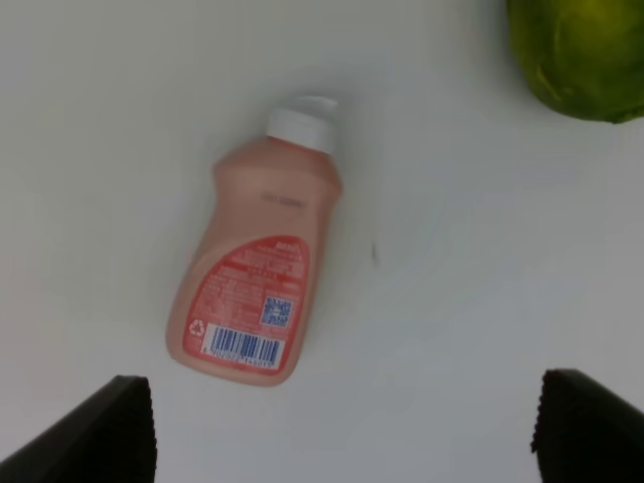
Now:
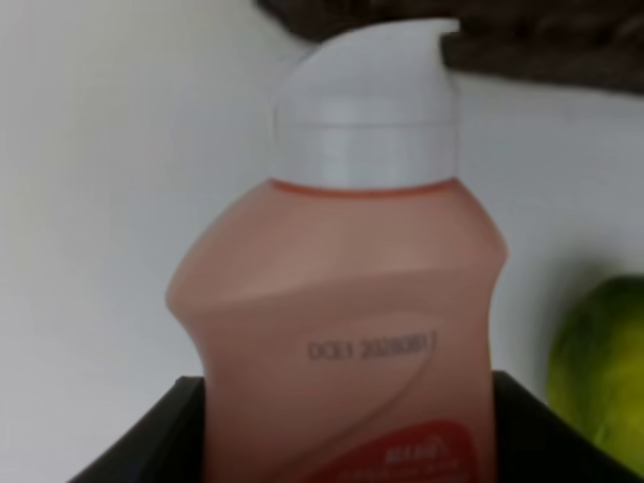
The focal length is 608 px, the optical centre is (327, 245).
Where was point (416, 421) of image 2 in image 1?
moved
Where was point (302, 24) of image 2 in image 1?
out of view
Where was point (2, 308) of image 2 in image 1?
[15, 58]
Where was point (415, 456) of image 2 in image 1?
moved
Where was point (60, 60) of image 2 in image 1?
out of view
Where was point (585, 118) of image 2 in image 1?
out of view
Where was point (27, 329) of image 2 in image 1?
[43, 74]
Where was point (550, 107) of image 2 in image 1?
out of view
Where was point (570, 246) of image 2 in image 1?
out of view
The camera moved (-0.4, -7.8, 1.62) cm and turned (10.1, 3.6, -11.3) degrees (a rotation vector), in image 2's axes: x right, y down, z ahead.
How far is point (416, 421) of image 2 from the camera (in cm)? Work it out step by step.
Match in image 1: it moved, so can't triangulate
Depth by eye ≈ 8.6 cm
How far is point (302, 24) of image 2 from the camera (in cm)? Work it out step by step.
Match in image 1: out of view, so can't triangulate
Depth by eye ≈ 23.4 cm
